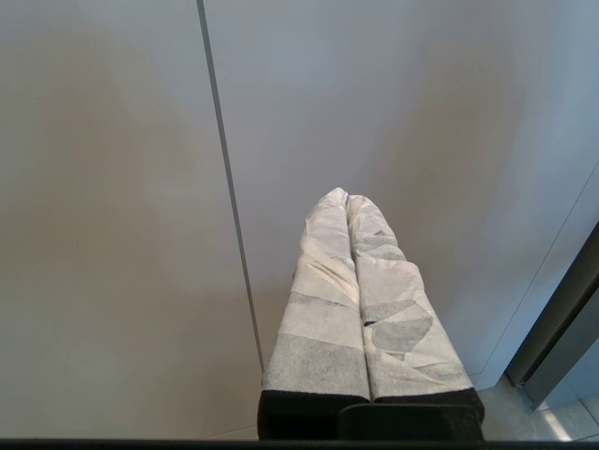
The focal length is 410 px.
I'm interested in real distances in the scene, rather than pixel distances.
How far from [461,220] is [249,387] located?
1.440 ft

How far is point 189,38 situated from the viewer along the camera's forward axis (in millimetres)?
309

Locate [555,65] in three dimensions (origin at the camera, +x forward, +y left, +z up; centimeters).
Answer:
(39.2, -25.1, 15.6)

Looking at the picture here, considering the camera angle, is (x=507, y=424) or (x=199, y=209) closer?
(x=199, y=209)

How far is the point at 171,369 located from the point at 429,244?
1.346 feet

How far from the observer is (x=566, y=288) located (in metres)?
0.700

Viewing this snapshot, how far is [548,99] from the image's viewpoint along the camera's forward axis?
418mm

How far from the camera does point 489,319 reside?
0.705 meters

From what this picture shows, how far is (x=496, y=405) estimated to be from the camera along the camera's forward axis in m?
0.897

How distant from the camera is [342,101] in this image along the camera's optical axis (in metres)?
0.370

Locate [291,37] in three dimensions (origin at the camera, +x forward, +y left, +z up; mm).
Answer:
(324, 7, 148)

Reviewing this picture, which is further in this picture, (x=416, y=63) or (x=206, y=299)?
(x=206, y=299)

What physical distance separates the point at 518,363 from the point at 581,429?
7.75 inches

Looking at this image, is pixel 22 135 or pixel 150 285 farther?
pixel 150 285

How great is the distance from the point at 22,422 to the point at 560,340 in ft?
3.028

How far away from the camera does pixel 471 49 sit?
36.2cm

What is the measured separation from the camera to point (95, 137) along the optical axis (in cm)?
34.3

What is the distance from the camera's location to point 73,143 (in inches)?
13.52

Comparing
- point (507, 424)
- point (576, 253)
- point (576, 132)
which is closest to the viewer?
point (576, 132)

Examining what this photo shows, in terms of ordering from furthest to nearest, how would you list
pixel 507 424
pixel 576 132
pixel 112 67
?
pixel 507 424 > pixel 576 132 > pixel 112 67

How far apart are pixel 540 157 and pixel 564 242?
20.5 centimetres

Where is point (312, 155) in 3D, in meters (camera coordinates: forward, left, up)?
(0.402, -0.013, 0.069)

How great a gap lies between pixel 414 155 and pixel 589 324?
508 millimetres
